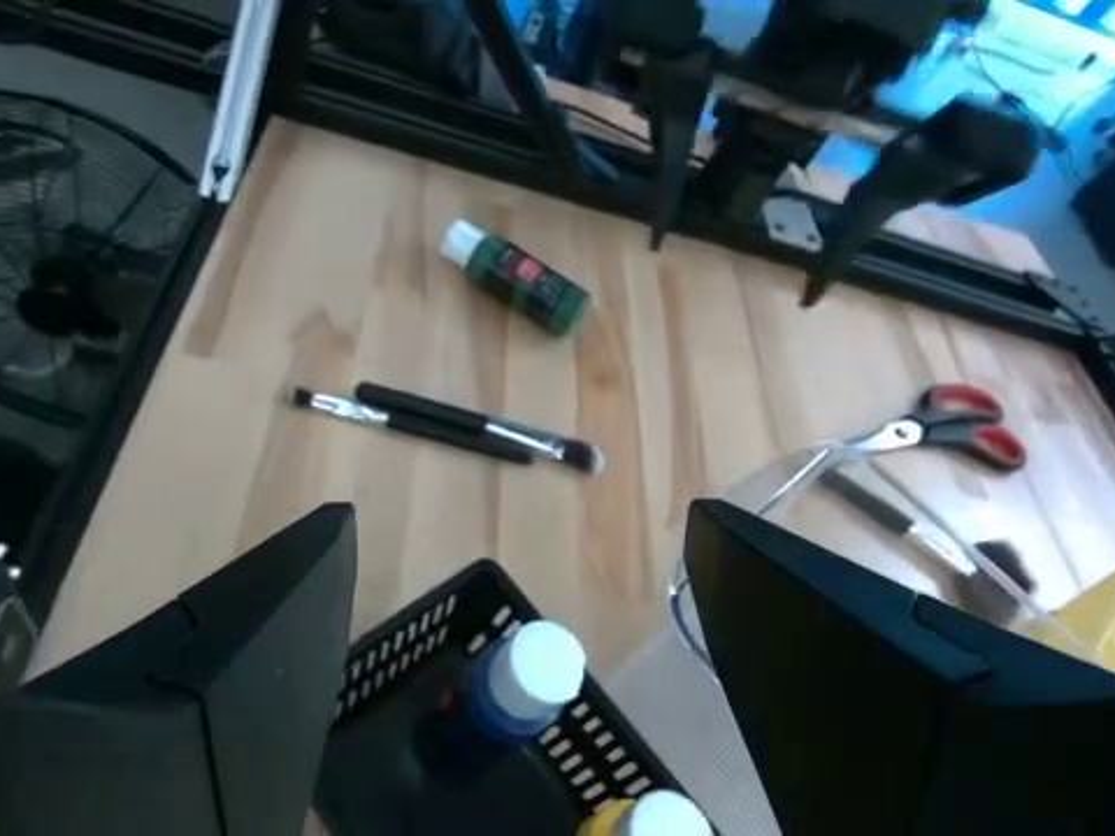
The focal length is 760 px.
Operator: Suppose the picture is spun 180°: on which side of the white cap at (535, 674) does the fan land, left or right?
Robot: right
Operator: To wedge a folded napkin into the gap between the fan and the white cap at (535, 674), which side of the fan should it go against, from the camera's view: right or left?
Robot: right
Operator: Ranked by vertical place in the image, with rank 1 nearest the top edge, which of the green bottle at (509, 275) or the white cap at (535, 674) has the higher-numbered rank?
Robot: the white cap
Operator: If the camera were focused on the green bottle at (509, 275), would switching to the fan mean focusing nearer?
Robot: no
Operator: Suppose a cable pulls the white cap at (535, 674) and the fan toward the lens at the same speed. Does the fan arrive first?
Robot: no
